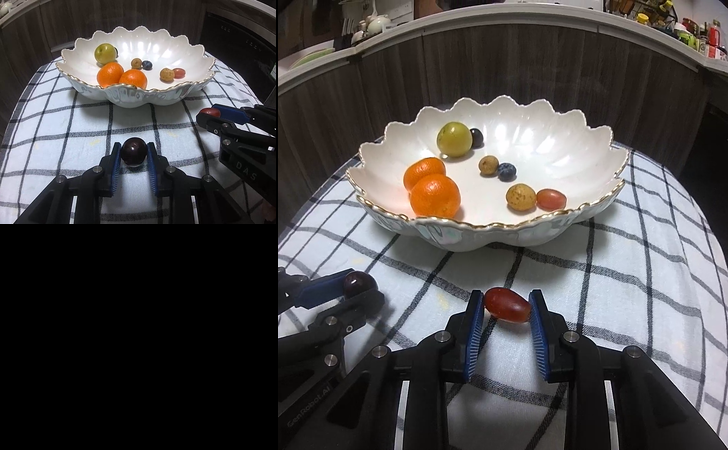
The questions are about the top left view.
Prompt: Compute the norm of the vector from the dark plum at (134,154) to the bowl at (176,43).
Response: 0.281 m.

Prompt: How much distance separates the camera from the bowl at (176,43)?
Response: 0.267 m.

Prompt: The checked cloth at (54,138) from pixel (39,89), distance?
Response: 0.147 m.

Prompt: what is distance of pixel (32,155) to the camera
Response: 0.121 m.

